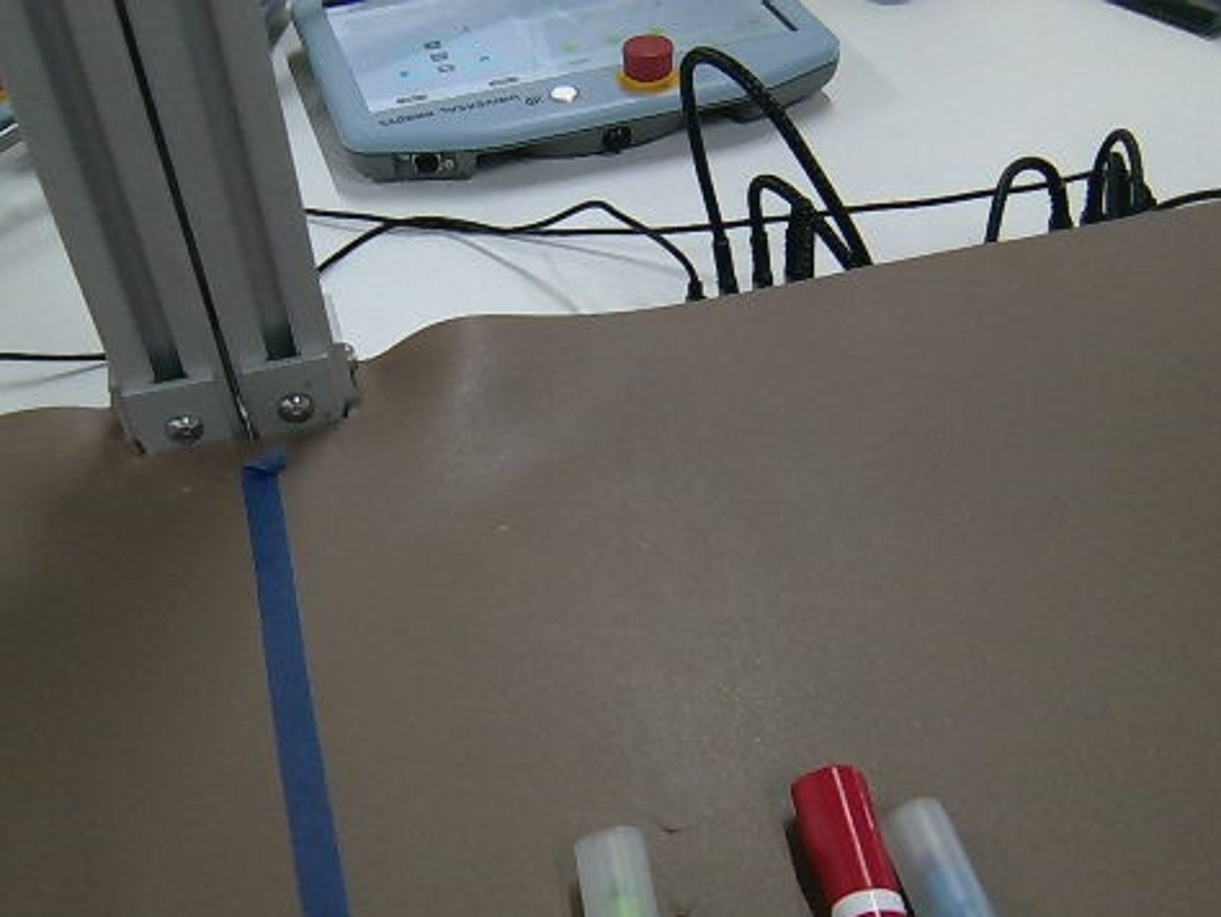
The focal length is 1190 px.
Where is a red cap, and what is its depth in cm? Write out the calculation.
Pixel: (841, 838)
Edge pixels: (820, 768), (858, 889)
Apparent span = sqrt((858 - 820)^2 + (889 - 768)^2) = 127 px
Physical span ≈ 2.9 cm
Depth = focal length * physical span / apparent span = 1190 * 2.9 / 127 = 27.2 cm
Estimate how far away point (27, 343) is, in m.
0.58
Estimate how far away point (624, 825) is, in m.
0.27
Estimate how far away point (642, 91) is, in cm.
65.5
